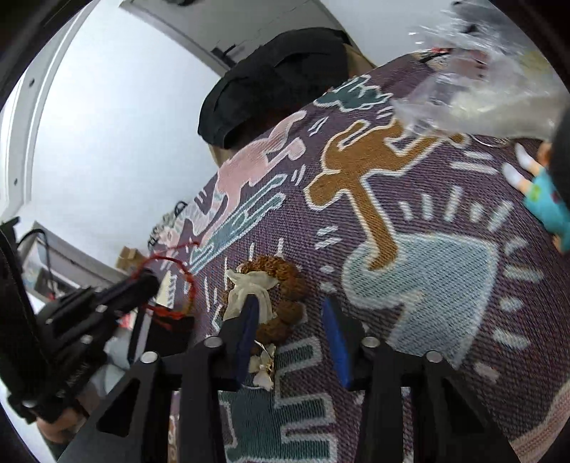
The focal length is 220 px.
Query: Can you tell me which is farther away, pixel (x=402, y=344) or pixel (x=118, y=277)?
A. pixel (x=402, y=344) B. pixel (x=118, y=277)
Result: B
Query: In terms of depth, which comes first from the camera: pixel (x=139, y=294) or pixel (x=127, y=187)?
A. pixel (x=139, y=294) B. pixel (x=127, y=187)
Result: A
Query: How much is the distance from pixel (x=401, y=307) to pixel (x=127, y=208)?
A. 2333 millimeters B. 3494 millimeters
Result: A
Query: How big is the depth gap between pixel (x=127, y=208) and pixel (x=226, y=207)?
A. 656 millimeters B. 2805 millimeters C. 1357 millimeters
Result: C
